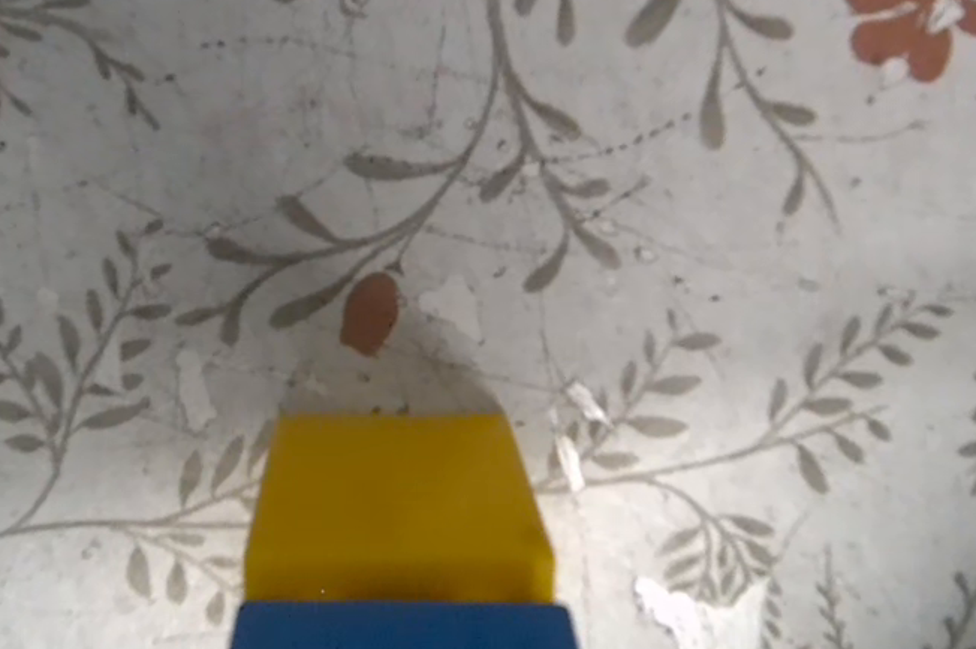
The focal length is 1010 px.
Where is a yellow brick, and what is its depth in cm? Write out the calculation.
Location: (398, 512)
Edges: (256, 509), (538, 509)
Size in pixels = 538 - 256 = 282 px
Actual size ≈ 3.2 cm
Depth = focal length · actual size / size in pixels = 1010 · 3.2 / 282 = 11.5 cm
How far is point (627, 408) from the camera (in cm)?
13.9
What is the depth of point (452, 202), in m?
0.13
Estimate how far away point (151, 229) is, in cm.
13.3
